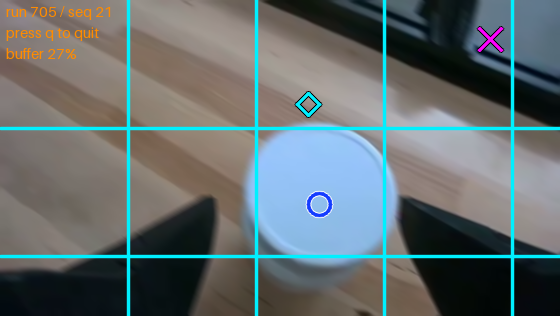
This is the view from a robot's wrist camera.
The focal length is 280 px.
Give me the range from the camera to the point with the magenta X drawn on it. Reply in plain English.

It's roughly 0.198m from the lens.

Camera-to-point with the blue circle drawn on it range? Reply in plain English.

About 0.068m from the camera.

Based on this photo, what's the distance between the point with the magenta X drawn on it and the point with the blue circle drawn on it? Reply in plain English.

0.211m

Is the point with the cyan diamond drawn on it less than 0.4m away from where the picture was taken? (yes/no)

yes

